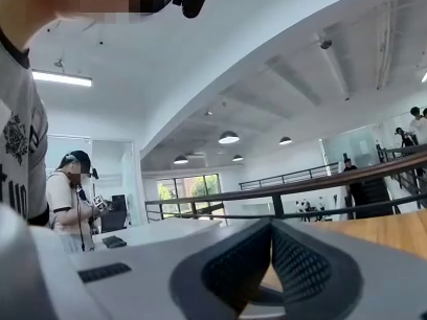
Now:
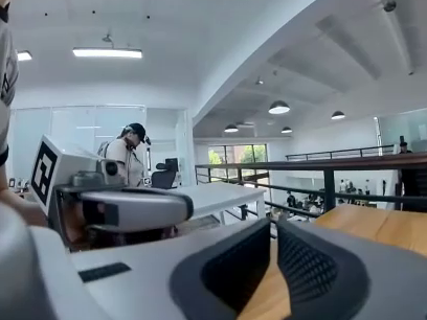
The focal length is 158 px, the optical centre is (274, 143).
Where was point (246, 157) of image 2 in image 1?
[198, 189]
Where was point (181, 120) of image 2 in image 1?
[128, 153]
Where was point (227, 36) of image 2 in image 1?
[178, 70]
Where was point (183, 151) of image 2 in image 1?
[131, 186]
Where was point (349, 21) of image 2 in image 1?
[291, 57]
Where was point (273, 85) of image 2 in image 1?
[222, 115]
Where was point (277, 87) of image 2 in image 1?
[226, 117]
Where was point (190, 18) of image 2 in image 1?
[143, 48]
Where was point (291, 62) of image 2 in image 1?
[239, 93]
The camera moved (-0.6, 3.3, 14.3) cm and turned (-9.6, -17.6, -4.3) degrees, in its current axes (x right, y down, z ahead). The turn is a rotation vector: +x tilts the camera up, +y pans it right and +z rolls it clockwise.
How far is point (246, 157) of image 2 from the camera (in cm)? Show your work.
In image 1: (198, 189)
Lens distortion: too large to triangulate
Depth ≈ 676.6 cm
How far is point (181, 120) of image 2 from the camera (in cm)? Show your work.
In image 1: (128, 153)
Lens distortion: too large to triangulate
Depth ≈ 342.1 cm
